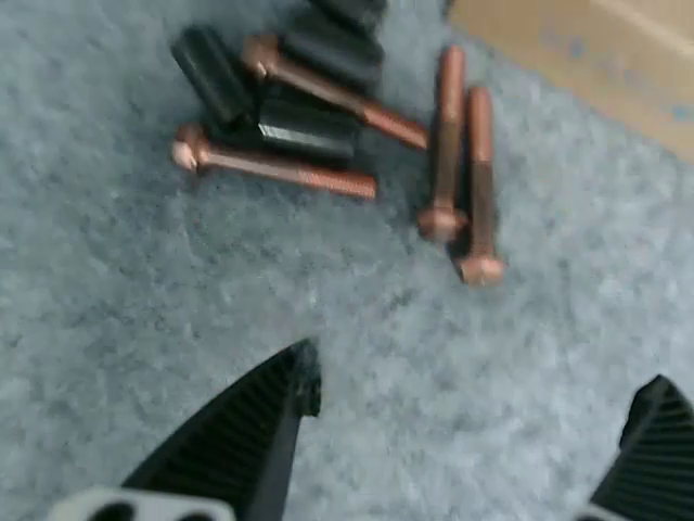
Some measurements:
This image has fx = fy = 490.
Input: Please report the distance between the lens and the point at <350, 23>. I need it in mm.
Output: The depth is 182 millimetres.
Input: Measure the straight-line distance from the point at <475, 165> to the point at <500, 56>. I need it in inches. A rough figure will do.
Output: Roughly 2 inches.
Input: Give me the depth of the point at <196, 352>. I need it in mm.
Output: 182 millimetres.
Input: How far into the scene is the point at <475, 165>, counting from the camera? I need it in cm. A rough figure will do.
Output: The depth is 19 centimetres.
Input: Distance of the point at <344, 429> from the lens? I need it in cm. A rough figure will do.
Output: I'd estimate 18 centimetres.
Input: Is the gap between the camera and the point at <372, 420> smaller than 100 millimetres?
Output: Nope.
